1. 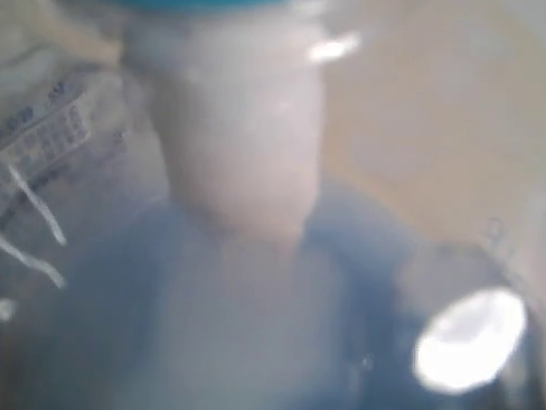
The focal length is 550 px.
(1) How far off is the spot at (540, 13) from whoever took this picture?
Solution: Roughly 0.418 m from the viewpoint.
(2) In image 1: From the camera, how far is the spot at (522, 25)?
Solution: Approximately 0.407 m.
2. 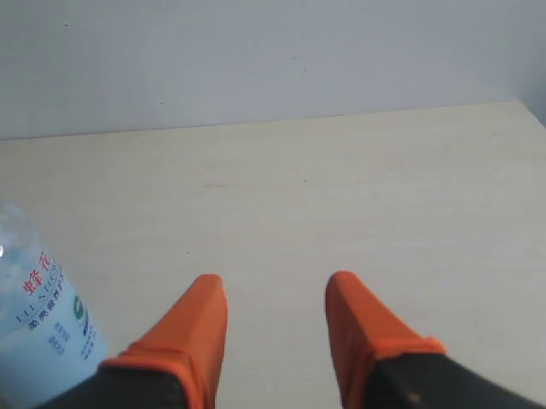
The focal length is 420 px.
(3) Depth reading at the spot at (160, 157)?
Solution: Roughly 0.593 m.
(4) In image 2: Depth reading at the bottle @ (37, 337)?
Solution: Its depth is about 0.288 m.
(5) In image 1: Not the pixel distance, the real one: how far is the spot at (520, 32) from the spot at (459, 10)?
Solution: Roughly 0.049 m.
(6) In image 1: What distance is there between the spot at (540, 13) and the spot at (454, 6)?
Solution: Approximately 0.076 m.
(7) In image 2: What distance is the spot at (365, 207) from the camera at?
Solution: Maybe 0.501 m.
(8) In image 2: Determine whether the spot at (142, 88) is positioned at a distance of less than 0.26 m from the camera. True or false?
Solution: False.
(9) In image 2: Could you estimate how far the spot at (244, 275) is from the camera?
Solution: Its depth is about 0.440 m.
